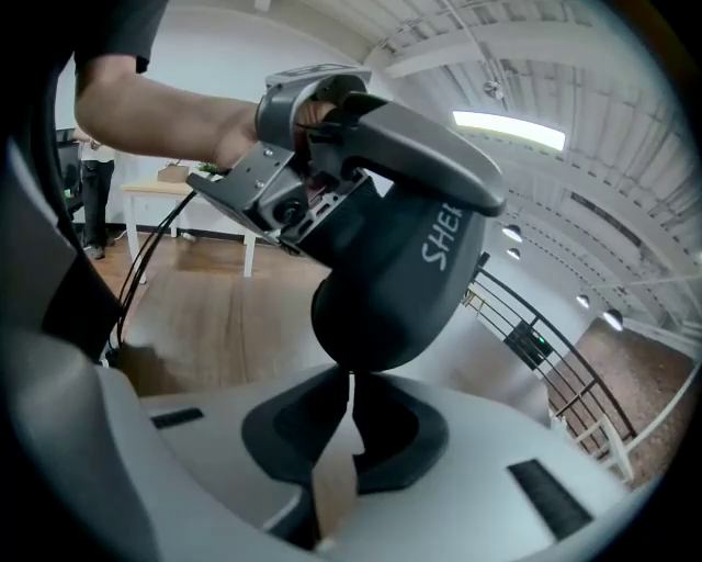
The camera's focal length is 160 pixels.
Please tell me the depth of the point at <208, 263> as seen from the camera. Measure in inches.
56.5
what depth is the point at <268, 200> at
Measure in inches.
3.7
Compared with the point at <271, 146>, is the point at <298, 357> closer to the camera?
Nope
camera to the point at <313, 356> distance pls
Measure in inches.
10.3
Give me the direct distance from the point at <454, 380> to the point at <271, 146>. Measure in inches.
20.5
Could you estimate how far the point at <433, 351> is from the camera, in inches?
15.5
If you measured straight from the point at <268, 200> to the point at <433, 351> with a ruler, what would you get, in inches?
18.8
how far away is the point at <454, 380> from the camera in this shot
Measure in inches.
12.8
